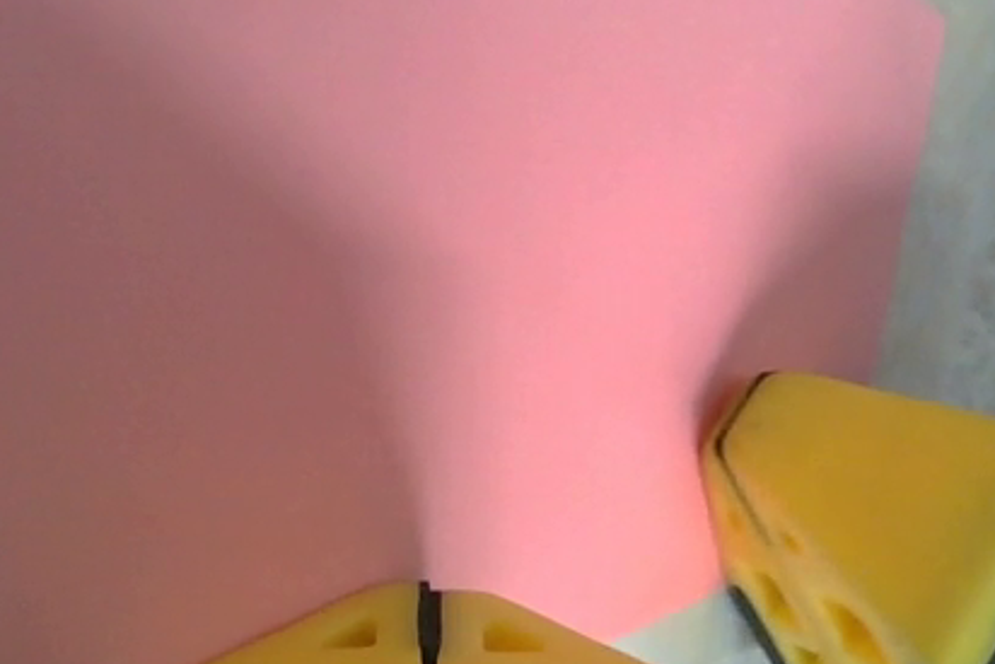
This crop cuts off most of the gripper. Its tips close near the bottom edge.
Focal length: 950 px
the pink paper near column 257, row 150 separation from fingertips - 5.2 centimeters
